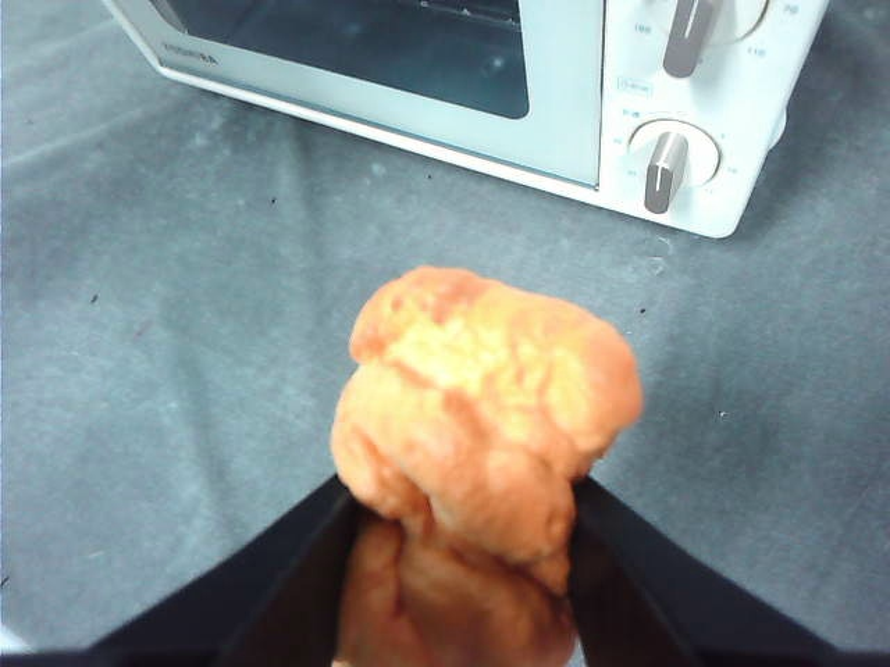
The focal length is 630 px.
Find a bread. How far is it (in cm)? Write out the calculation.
Location: (487, 402)
Edges: (332, 454), (574, 504)
Size in pixels = sqrt((574 - 332)^2 + (504 - 454)^2) = 247 px
Actual size: about 4.1 cm
Depth = focal length * actual size / size in pixels = 630 * 4.1 / 247 = 10.5 cm
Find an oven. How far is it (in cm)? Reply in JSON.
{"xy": [558, 125], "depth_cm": 27.5}
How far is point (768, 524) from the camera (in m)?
0.269
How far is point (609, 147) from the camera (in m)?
0.268
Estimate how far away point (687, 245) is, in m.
0.327
